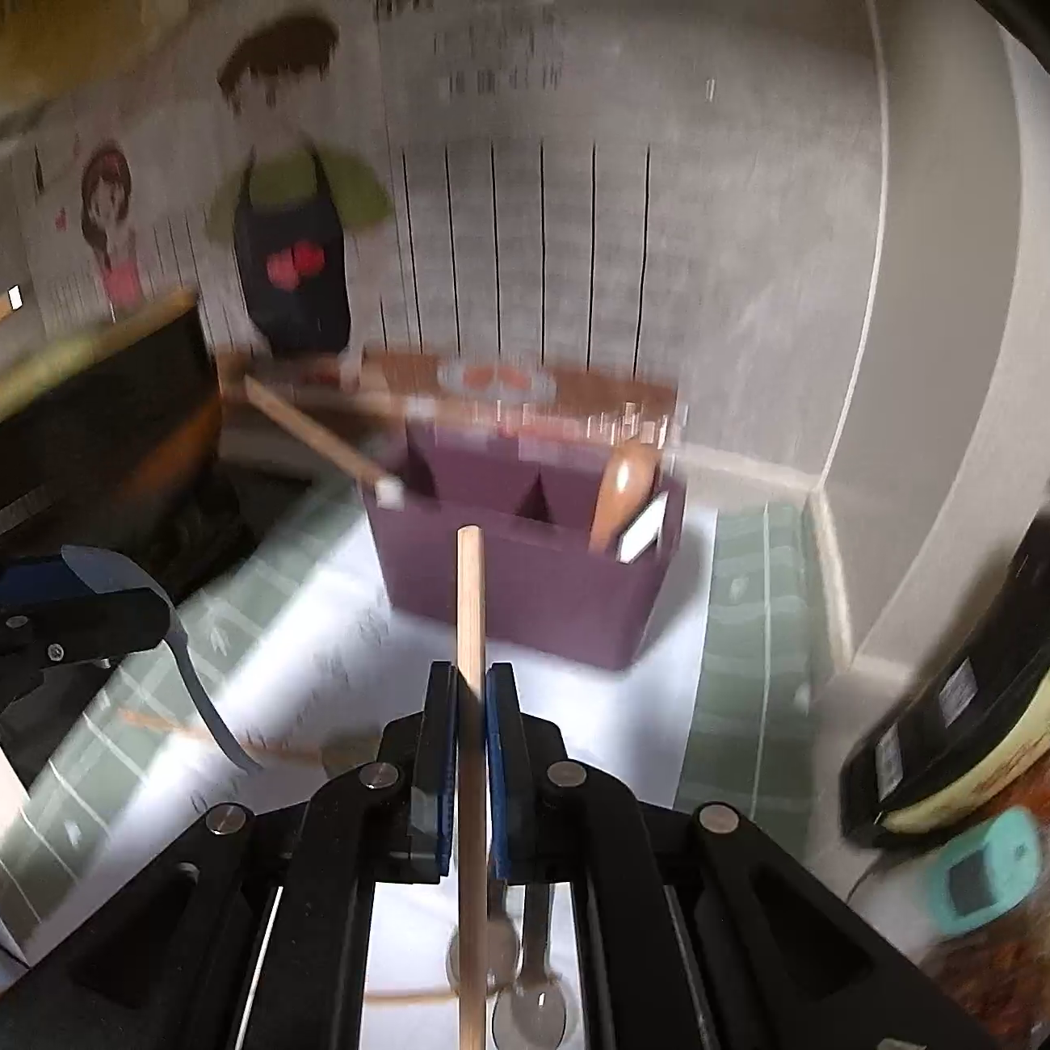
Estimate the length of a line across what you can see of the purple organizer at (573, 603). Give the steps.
Actual size: about 17.6 cm
Opposite edges: (364, 492), (665, 575)
Size in the image = sqrt((665 - 364)^2 + (575 - 492)^2) = 312 px
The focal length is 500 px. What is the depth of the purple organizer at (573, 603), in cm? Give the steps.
Depth = focal length * actual size / size in the image = 500 * 17.6 / 312 = 28.2 cm
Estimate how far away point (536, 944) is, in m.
0.179
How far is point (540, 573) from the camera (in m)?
0.271
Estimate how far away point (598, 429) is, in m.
0.427
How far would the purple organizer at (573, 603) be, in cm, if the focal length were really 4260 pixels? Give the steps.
Depth = focal length * actual size / size in the image = 4260 * 17.6 / 312 = 240.3 cm
